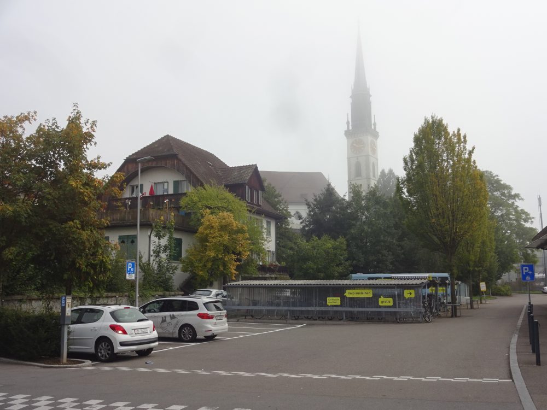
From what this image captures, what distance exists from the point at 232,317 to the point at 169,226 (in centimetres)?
793

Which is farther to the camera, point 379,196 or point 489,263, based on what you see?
point 379,196

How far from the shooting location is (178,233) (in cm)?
3778

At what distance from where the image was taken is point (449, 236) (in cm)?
3266

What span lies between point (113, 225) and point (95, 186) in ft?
67.7

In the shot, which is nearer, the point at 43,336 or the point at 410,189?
the point at 43,336

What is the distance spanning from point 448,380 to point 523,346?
6653 millimetres

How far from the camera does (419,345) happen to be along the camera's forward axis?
658 inches

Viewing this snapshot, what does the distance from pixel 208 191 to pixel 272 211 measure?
13353 millimetres

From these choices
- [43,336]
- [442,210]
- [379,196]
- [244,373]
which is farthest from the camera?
[379,196]

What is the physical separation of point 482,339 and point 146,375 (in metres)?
12.0

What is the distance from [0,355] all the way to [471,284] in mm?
36205

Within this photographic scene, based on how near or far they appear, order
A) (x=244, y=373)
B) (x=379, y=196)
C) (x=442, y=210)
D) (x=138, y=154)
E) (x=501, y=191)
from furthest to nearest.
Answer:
(x=501, y=191) > (x=379, y=196) > (x=138, y=154) > (x=442, y=210) > (x=244, y=373)

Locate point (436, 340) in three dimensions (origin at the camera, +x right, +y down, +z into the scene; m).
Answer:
(5.65, 4.68, 18.17)

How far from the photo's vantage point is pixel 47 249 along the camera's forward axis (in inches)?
611

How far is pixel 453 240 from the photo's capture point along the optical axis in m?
32.8

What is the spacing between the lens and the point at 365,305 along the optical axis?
2830cm

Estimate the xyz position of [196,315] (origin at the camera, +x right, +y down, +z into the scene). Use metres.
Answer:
(-2.70, 3.89, 18.44)

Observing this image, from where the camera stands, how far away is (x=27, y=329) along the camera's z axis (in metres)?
14.3

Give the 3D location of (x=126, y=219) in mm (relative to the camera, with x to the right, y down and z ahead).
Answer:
(-10032, 986, 35750)

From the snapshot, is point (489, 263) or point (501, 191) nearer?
point (489, 263)

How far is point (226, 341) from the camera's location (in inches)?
739

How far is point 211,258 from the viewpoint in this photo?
34500mm
